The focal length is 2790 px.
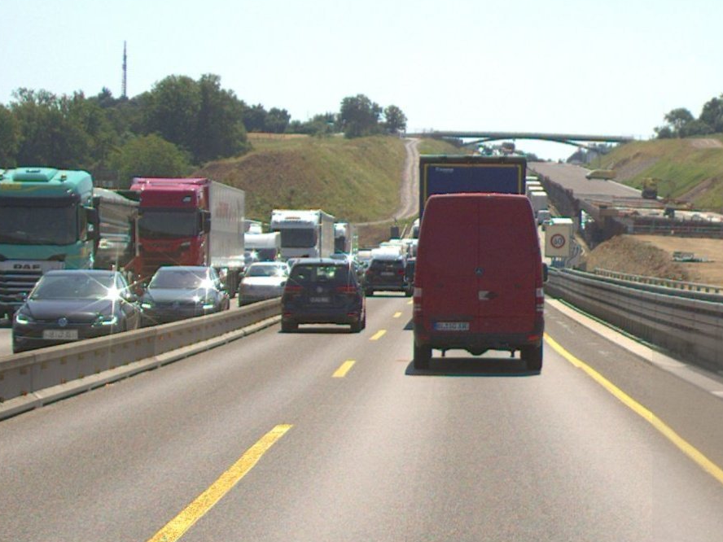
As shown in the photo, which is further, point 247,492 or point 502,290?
point 502,290

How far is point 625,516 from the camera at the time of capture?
17377 mm

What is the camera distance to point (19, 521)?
16.7 metres

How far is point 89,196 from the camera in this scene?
65.2 metres

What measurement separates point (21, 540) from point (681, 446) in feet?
32.2

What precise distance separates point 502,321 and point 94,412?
1327 cm

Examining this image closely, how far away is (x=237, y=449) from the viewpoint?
23.1 metres

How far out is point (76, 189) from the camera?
6535cm

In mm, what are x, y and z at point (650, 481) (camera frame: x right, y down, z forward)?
(2097, 1513, 20147)

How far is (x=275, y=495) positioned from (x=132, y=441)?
18.2ft

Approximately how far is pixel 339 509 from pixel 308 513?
0.82ft

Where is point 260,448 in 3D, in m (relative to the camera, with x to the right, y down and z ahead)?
(-0.85, 1.47, 23.40)

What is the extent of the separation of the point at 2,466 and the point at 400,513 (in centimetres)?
462

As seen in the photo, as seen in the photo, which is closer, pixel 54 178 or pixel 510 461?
pixel 510 461

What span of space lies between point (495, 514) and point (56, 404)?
12.5 metres

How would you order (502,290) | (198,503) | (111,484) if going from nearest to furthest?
1. (198,503)
2. (111,484)
3. (502,290)

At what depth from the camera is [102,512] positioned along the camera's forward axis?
17.4 metres

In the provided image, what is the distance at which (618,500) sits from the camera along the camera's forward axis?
1856 cm

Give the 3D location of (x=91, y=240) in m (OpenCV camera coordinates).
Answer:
(-6.28, -0.70, 65.04)

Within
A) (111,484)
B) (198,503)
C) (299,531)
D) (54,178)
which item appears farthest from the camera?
(54,178)

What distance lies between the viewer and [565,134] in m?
63.8

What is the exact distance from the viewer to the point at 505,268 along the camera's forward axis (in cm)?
4045

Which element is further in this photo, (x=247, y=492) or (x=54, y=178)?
(x=54, y=178)
